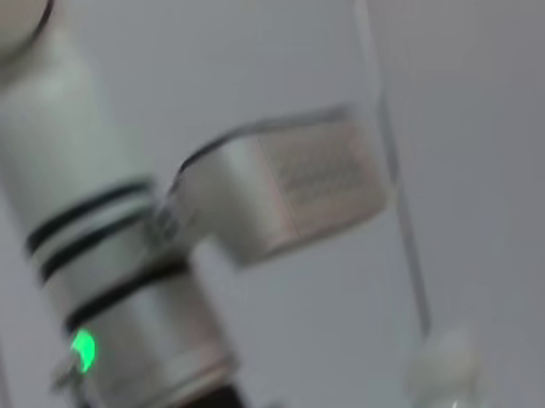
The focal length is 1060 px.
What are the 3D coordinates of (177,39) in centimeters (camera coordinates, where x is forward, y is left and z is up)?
(94.4, 8.4, 14.7)

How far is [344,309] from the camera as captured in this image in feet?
3.30

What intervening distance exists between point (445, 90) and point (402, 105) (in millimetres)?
71

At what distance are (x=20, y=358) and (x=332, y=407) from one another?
29.5 cm

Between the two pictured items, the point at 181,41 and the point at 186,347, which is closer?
the point at 186,347

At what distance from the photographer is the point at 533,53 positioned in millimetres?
823

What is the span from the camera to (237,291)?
3.161 feet

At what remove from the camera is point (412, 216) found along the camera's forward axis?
1.02 metres

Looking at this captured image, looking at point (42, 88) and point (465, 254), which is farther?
point (465, 254)

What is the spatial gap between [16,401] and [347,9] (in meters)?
0.47

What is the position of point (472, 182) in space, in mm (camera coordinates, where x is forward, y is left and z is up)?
(927, -174, 18)

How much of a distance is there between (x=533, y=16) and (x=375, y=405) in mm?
404

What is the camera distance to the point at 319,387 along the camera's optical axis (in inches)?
39.09

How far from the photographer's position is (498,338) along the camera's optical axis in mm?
947

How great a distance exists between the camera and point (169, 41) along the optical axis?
94.1 cm

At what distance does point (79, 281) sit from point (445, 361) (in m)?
0.15

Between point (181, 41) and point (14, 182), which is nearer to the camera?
point (14, 182)

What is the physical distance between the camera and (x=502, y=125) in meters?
0.88

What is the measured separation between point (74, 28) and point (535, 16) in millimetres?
381

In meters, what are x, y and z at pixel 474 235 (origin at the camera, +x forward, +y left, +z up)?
(0.944, -0.179, -0.028)

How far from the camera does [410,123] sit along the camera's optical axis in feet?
3.24
